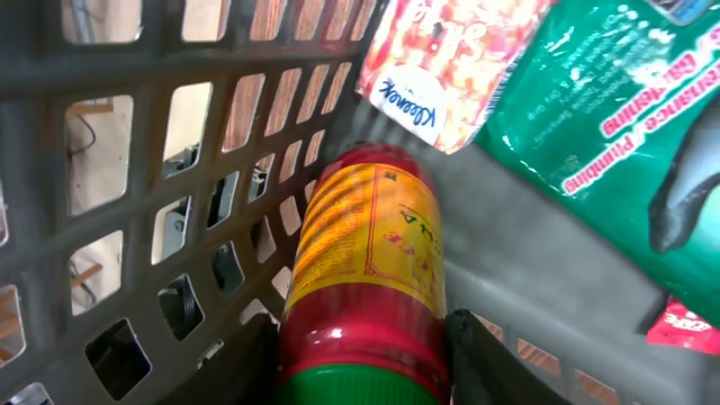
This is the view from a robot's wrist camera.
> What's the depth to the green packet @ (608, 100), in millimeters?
The camera is separated from the green packet @ (608, 100) by 134 mm.
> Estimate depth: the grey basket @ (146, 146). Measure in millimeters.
The distance from the camera to the grey basket @ (146, 146) is 79 mm.
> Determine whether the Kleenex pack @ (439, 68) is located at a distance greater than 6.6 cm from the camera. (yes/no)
yes
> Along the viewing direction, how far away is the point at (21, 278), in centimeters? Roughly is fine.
From where the picture was taken, the point at (21, 278) is about 7 cm away.
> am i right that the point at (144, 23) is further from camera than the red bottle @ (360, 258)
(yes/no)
no
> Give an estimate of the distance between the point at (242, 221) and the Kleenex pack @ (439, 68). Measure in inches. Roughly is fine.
The direct distance between the point at (242, 221) and the Kleenex pack @ (439, 68) works out to 4 in.
